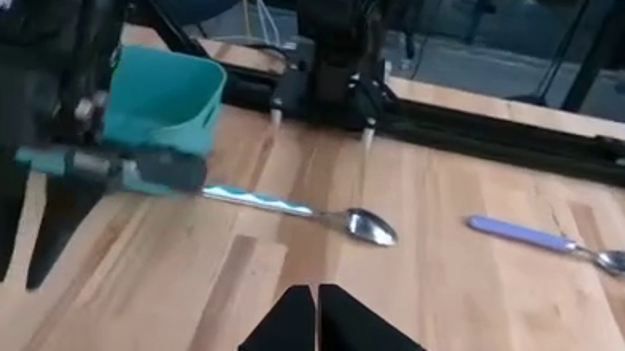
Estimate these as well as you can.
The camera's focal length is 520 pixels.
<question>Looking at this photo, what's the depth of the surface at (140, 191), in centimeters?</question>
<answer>Looks like 45 centimeters.</answer>
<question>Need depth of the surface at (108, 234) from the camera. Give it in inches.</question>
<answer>Approximately 16 inches.</answer>
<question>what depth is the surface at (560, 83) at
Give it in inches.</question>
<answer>Around 121 inches.</answer>
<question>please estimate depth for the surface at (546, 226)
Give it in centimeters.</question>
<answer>I'd estimate 52 centimeters.</answer>
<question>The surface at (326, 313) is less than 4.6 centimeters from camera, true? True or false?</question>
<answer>False.</answer>
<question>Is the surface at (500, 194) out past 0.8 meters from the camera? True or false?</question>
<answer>False.</answer>
